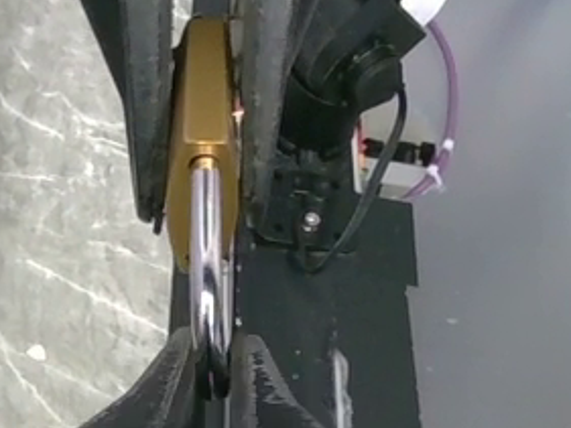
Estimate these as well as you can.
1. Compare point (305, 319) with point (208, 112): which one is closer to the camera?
point (208, 112)
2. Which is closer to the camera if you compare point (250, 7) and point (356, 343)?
Point (250, 7), by the look of it.
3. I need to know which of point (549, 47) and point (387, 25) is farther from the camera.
Farther: point (549, 47)
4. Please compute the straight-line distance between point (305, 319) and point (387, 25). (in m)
About 0.180 meters.
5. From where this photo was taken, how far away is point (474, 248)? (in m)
0.558 meters or so.
